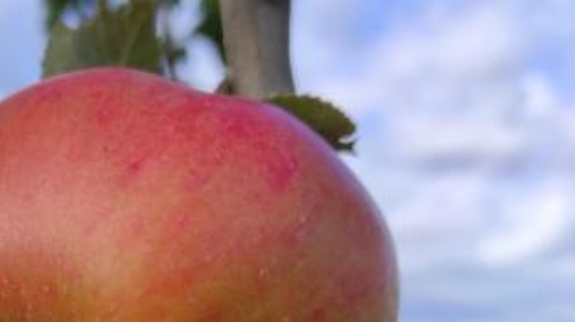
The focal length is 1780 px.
What's the camera depth reading for the apple near column 148, row 297 in millimetres?

The camera is 274mm from the apple near column 148, row 297.

What's the camera depth reading for the green leaf near column 319, row 118 in millimetres?

The camera is 321mm from the green leaf near column 319, row 118.

What's the camera depth reading for the spot at column 82, row 115 in millimetres?

The camera is 288mm from the spot at column 82, row 115.

What's the camera depth reading for the spot at column 323, row 208 in millimetres?

The camera is 286mm from the spot at column 323, row 208.

What's the camera depth reading for the spot at column 234, row 126 in millimetres?

The camera is 287mm from the spot at column 234, row 126.

What's the camera depth reading for the spot at column 384, row 299 in millimetres?

The camera is 295mm from the spot at column 384, row 299.

How far is the spot at column 82, row 115 away from the apple near column 148, row 297 in millimetres?

I get 34mm.

